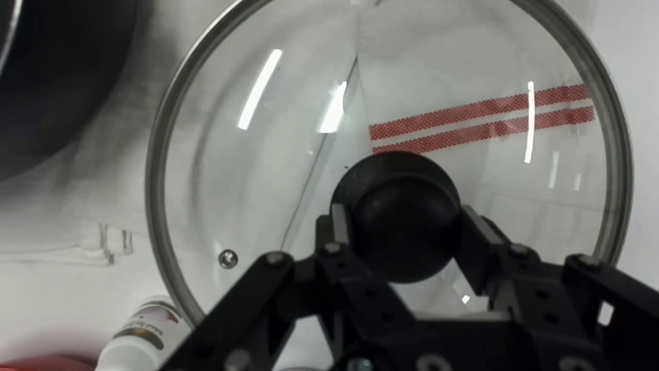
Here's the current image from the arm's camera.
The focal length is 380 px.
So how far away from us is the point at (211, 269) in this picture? Estimated at 10.3 inches.
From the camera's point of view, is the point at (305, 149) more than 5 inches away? yes
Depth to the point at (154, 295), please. It's 10.4 inches away.
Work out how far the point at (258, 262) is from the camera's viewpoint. The camera is 4.5 inches from the point at (258, 262).
